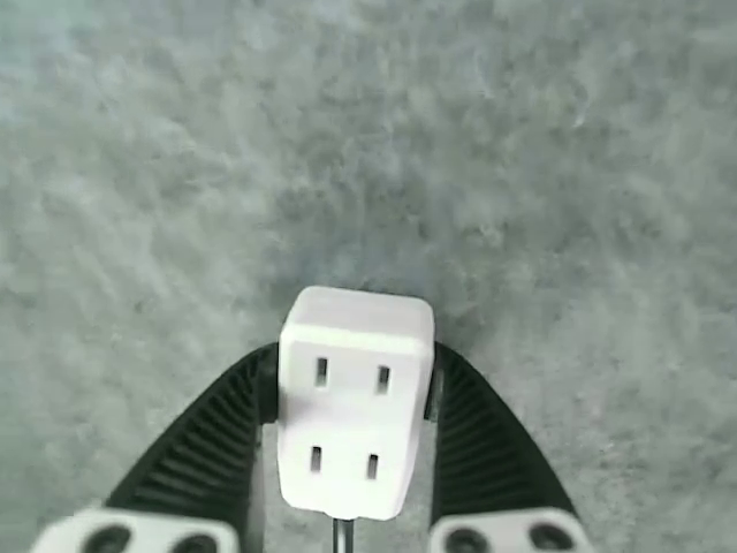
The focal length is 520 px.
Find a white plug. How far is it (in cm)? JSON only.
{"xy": [357, 350], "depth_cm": 10.3}
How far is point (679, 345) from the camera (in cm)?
12.6
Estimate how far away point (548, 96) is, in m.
0.098
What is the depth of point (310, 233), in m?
0.110
